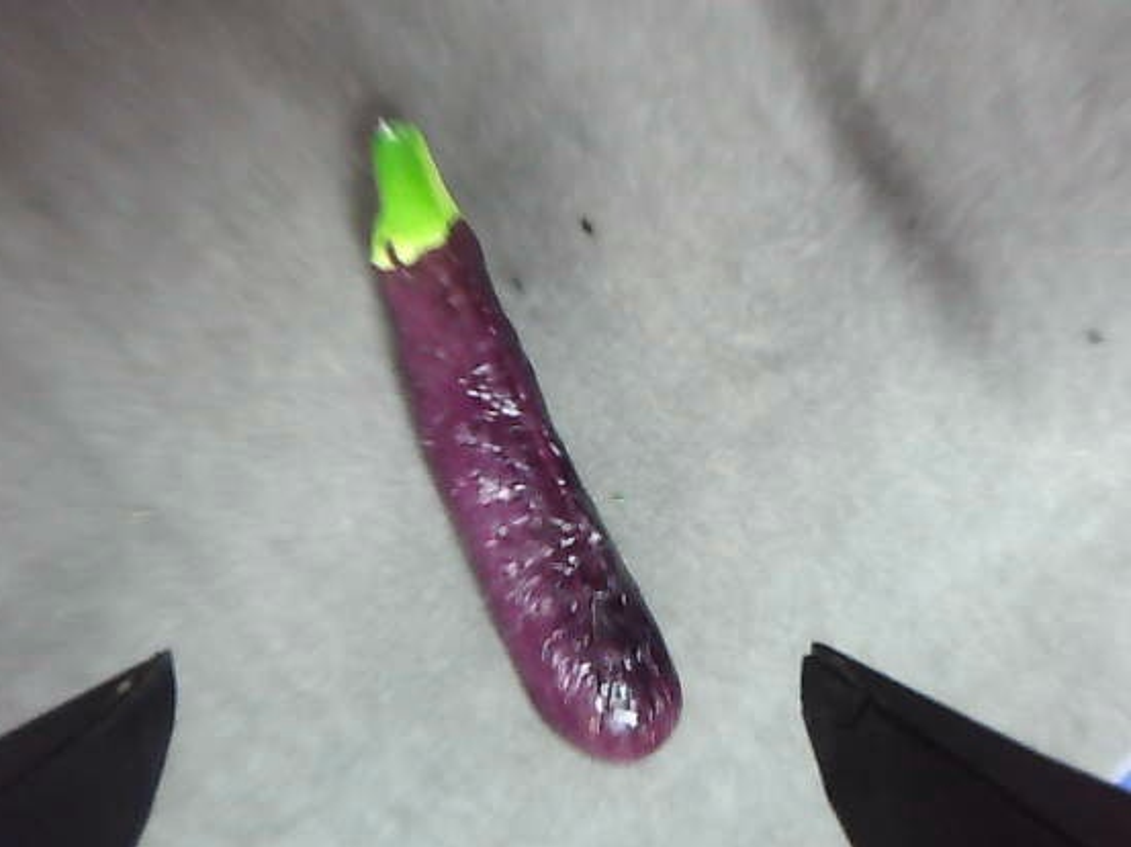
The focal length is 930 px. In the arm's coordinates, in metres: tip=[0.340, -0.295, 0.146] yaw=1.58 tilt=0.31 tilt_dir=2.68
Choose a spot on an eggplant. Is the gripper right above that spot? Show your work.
Eggplant: pixel (565, 604)
Going straight down, the gripper lands at: (425, 551)
Offset right in the image ≈ 0.033 m
Offset up in the image ≈ -0.010 m
Image right, in the arm's axes = (cos(yaw), sin(yaw)) = (cos(1.58), sin(1.58)) = (-0.009, 1.000)
Image up, in the arm's axes = (-sin(yaw), cos(yaw)) = (-1.000, -0.009)
Move = offset right × image right + offset up × image up = 0.033 × (-0.009, 1.000) + (-0.010) × (-1.000, -0.009) = (0.010, 0.033) m
New position = tip + move = (0.340, -0.295) + (0.010, 0.033) = (0.350, -0.262) m
Distance to move = √(0.010² + 0.033²) = 0.034 m
Lined up (within 0.02 m)? 0.034 ≥ 0.02, so no
